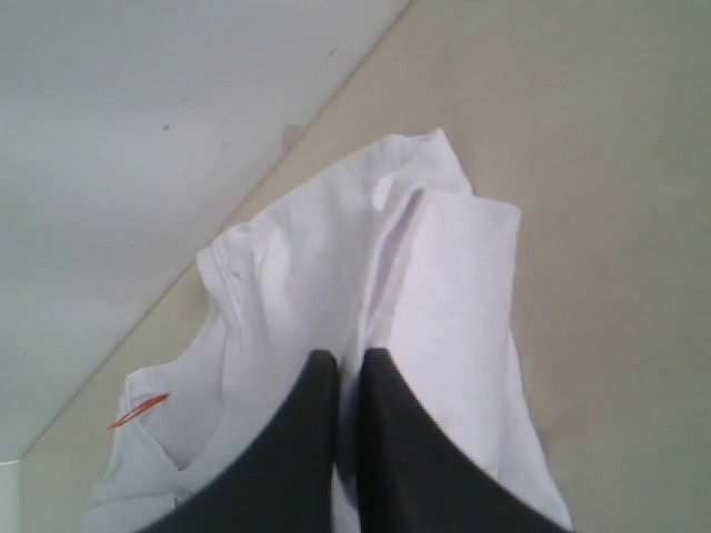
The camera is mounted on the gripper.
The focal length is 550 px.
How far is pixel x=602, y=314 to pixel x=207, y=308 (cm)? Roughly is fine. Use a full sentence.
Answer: The segment joining pixel x=602, y=314 and pixel x=207, y=308 has a length of 27 centimeters.
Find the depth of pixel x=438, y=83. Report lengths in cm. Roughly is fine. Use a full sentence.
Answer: Pixel x=438, y=83 appears at a camera distance of 22 centimeters.
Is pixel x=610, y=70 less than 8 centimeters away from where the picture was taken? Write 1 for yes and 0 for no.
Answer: 0
